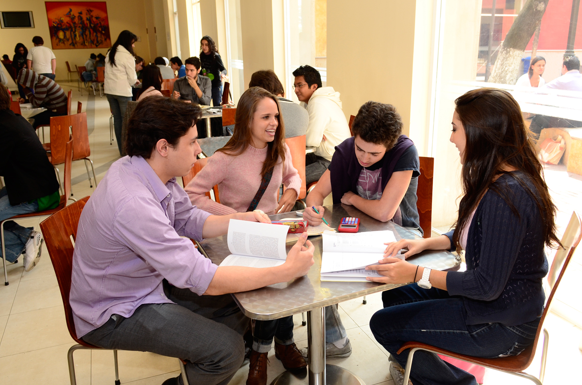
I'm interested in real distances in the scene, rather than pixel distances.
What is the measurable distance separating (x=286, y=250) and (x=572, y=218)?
940 mm

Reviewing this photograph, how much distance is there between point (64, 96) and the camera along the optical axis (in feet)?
18.6

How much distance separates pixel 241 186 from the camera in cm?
218

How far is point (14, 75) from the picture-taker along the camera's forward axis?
13.8 meters

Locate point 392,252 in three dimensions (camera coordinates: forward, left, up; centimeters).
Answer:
(146, -33, -20)

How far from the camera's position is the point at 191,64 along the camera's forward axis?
219 inches

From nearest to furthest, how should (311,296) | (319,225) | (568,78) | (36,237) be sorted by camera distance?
(311,296), (319,225), (568,78), (36,237)

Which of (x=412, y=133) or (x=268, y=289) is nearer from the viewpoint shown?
(x=268, y=289)

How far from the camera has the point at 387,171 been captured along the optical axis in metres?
1.95

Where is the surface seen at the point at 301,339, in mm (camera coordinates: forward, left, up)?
(2277, -52, -755)

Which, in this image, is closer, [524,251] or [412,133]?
[524,251]

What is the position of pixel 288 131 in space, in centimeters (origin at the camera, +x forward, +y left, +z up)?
(302, 2, 41)

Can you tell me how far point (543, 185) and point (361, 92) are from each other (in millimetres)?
2526

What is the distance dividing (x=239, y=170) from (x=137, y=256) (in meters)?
0.78

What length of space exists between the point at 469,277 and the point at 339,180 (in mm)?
889

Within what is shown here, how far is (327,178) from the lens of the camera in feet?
7.05

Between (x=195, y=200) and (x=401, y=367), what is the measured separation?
3.86 ft

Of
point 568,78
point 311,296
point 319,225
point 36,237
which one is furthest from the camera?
point 36,237

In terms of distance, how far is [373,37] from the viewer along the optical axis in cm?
344

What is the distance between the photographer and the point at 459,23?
2969 millimetres

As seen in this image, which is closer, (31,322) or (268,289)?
(268,289)

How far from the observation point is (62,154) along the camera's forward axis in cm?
397

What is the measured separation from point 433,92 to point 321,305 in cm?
236
